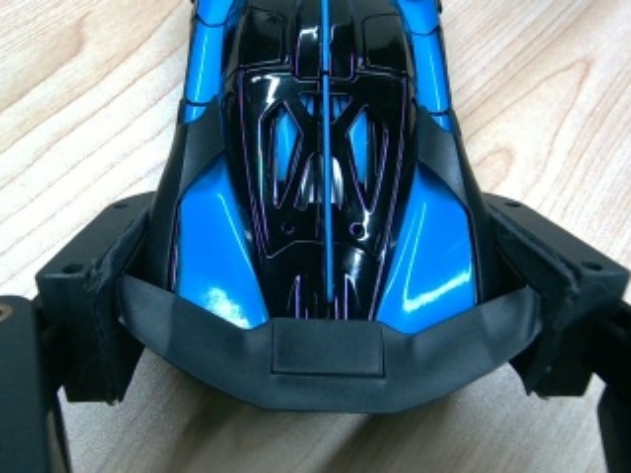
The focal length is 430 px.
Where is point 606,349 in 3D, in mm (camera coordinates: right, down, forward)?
(47, 19, 72)

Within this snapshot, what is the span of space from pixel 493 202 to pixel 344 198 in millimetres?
36

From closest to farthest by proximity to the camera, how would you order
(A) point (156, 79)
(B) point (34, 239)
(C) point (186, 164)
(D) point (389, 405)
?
1. (D) point (389, 405)
2. (C) point (186, 164)
3. (B) point (34, 239)
4. (A) point (156, 79)

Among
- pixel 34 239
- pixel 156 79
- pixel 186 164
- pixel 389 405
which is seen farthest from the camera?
pixel 156 79

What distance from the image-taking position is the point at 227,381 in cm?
6.5

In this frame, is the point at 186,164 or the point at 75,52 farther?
the point at 75,52

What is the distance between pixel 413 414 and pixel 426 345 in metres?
0.04

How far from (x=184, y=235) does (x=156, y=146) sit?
54mm

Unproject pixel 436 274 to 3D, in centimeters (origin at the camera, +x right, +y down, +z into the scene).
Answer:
(2.2, 0.7, 7.9)

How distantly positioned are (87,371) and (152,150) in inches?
2.72

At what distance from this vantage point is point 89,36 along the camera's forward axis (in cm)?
13.7

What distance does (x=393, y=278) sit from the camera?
3.08 inches

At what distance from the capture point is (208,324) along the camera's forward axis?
0.226 feet

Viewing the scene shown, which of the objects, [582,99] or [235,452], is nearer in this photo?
[235,452]

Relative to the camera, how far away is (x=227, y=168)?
0.280 ft

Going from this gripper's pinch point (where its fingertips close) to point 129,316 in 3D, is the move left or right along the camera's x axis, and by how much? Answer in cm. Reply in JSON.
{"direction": "left", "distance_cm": 2.9}

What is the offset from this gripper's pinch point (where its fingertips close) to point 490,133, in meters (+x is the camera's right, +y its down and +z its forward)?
(0.055, -0.027, 0.026)

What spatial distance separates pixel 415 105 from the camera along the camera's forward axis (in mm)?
94

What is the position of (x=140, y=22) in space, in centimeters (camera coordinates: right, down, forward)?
(-5.9, -7.3, 14.1)

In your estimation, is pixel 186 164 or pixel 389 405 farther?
pixel 186 164

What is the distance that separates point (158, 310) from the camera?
70mm

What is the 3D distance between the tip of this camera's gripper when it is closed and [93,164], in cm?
6.4

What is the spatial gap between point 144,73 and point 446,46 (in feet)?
0.33

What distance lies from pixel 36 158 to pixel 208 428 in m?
0.09

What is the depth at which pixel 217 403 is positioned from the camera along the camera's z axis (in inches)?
3.78

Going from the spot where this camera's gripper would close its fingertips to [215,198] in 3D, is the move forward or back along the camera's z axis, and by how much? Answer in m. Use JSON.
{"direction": "back", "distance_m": 0.025}

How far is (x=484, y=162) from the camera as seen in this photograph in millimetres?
129
